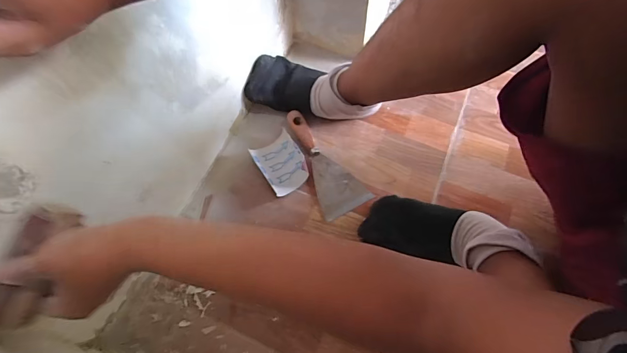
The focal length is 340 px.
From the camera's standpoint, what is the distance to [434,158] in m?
0.601

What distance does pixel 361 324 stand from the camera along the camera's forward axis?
269mm

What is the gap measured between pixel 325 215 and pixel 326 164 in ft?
0.291

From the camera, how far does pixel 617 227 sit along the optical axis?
1.097 feet

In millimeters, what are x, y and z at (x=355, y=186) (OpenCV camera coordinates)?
(70, 16, 572)

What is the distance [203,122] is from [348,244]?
314mm

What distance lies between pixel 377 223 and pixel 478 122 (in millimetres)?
285

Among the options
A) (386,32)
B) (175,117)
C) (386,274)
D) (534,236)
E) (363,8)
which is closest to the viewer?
(386,274)

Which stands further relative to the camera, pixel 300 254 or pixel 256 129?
pixel 256 129

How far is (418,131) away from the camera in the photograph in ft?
2.038

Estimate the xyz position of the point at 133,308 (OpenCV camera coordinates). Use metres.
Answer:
(-0.257, 0.189, 0.491)

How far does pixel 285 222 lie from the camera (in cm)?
54.8

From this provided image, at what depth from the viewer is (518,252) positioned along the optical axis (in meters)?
0.394

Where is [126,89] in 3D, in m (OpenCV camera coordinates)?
(-0.197, -0.091, 0.362)

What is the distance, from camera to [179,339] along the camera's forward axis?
0.474 m

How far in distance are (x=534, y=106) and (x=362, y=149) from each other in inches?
10.42

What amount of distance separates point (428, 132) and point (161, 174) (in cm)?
44.9

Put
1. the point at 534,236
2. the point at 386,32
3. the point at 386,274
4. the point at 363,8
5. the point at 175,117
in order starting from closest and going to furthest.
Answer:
the point at 386,274 < the point at 386,32 < the point at 175,117 < the point at 534,236 < the point at 363,8

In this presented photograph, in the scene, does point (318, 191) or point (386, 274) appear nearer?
point (386, 274)

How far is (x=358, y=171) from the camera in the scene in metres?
0.586

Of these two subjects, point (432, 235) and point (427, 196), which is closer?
point (432, 235)

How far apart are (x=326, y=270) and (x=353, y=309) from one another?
36 mm

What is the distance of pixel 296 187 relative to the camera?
57.2 cm
